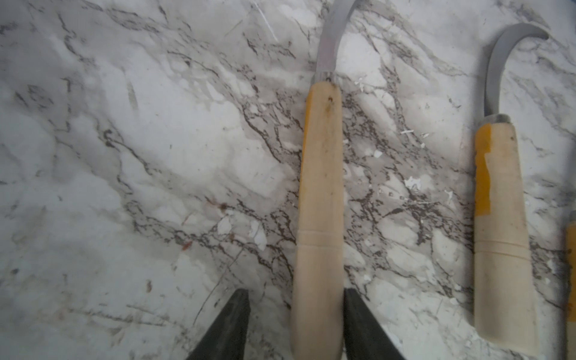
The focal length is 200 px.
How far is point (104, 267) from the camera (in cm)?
9.2
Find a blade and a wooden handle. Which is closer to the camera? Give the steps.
Blade: at (519, 31), depth: about 18.5 cm
Wooden handle: at (319, 270), depth: about 8.8 cm
Compare the depths: 8.8 < 18.5
Closer to the camera: wooden handle
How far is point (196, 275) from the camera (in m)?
0.098
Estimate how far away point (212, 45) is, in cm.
12.6
